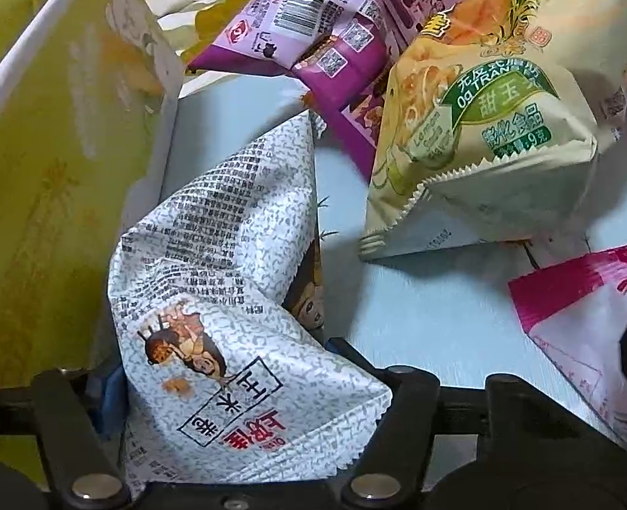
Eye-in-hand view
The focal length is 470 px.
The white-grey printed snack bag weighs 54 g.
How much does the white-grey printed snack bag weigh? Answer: The white-grey printed snack bag weighs 54 g.
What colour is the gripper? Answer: The gripper is black.
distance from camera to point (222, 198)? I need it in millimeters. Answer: 130 mm
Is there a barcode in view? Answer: Yes, there is a barcode on a purple packet.
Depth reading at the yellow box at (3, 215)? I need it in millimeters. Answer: 116 mm
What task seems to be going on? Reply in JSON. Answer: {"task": "picking up a snack bag with a gripper"}
